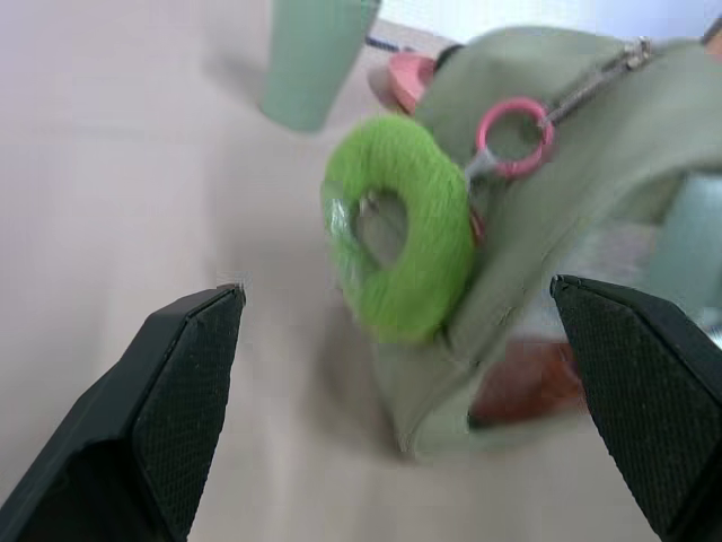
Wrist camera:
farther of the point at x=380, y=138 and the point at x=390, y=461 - The point at x=390, y=461.
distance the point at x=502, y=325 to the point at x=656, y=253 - 2.0 inches.
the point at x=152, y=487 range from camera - 2.4 inches.
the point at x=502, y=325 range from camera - 5.3 inches.
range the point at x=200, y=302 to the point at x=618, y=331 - 3.1 inches.
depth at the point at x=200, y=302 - 3.4 inches.
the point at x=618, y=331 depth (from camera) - 3.1 inches.
